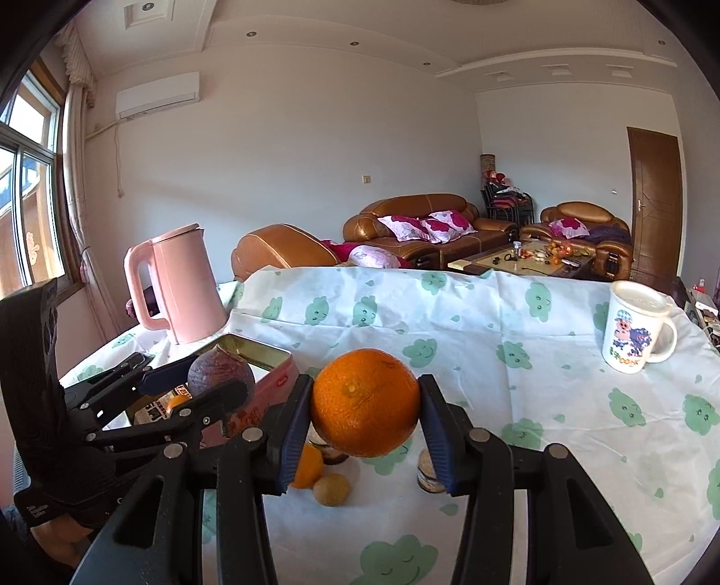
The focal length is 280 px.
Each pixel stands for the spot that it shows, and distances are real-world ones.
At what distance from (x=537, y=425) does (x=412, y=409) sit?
197 mm

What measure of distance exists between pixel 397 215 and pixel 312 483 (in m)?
2.78

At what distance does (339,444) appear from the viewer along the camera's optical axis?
95 millimetres

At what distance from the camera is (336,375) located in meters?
0.10

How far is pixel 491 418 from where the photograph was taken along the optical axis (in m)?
0.23

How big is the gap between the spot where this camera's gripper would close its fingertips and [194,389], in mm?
117

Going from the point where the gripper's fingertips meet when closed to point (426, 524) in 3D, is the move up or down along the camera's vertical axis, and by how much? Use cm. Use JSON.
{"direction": "down", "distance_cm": 11.7}

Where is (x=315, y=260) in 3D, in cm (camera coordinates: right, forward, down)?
(-24.3, 135.6, -24.8)

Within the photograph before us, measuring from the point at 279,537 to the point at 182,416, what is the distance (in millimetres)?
123

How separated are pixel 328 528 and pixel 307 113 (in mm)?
3076

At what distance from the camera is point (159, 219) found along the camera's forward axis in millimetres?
1793

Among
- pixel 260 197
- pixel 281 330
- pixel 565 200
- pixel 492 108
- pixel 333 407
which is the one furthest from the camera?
pixel 492 108

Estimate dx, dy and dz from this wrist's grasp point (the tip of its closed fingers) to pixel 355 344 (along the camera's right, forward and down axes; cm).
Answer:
(-1.2, 26.0, 1.2)

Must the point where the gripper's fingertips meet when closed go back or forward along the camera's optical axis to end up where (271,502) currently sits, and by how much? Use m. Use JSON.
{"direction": "forward", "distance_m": 0.047}

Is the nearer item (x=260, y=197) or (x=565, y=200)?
(x=260, y=197)

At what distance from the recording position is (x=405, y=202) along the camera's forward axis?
2.96m

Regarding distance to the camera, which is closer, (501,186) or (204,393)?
(204,393)

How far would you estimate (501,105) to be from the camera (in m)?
3.17

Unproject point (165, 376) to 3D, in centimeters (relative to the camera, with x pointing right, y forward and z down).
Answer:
(-14.3, 15.8, 4.8)

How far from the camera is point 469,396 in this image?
0.875 ft

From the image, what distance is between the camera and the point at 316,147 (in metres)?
2.44

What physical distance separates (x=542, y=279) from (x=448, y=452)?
0.42 m

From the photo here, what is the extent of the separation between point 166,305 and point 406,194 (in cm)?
324.5

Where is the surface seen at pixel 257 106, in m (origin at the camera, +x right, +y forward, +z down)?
(-1.016, 1.972, -1.951)

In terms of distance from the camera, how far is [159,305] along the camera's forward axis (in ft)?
1.41

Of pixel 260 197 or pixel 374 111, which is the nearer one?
pixel 260 197

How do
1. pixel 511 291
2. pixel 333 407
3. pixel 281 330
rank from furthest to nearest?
pixel 281 330 > pixel 511 291 > pixel 333 407
